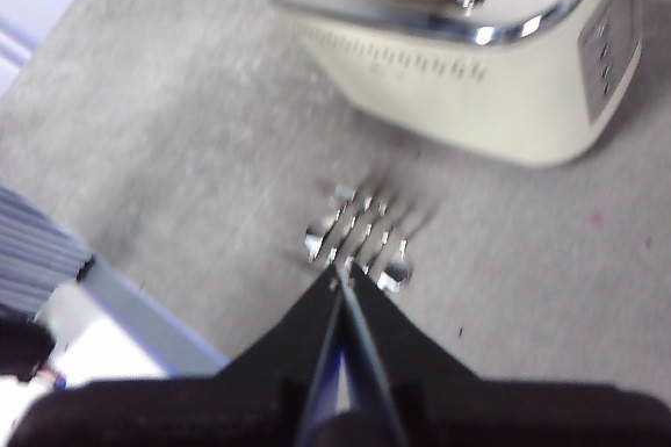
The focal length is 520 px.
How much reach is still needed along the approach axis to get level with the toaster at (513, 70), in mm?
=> 198mm
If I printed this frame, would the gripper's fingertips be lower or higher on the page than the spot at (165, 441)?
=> higher
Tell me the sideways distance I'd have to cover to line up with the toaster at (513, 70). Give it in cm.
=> 9.7cm right
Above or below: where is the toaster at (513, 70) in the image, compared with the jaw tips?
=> above
